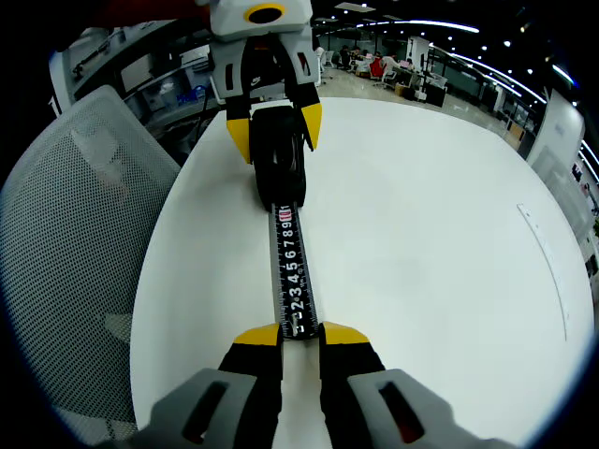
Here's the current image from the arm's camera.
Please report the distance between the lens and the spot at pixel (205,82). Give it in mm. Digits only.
811
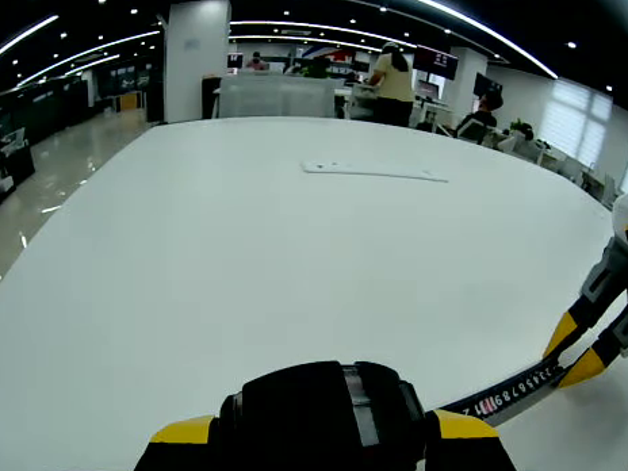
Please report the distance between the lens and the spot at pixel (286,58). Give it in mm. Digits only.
5731
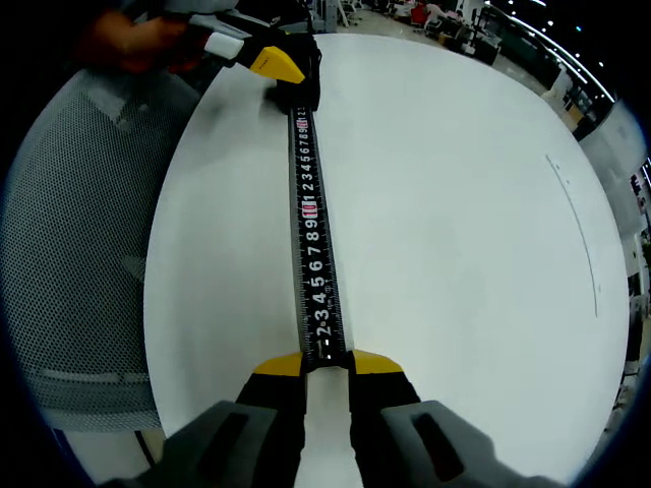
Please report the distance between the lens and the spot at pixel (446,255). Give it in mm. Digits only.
148
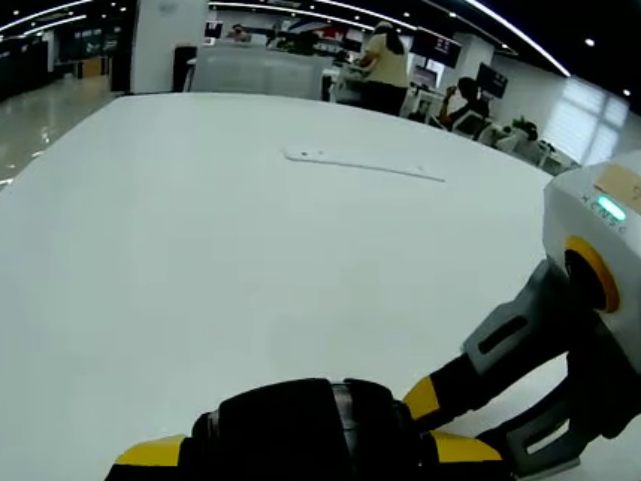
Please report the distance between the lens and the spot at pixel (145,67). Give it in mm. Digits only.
4388
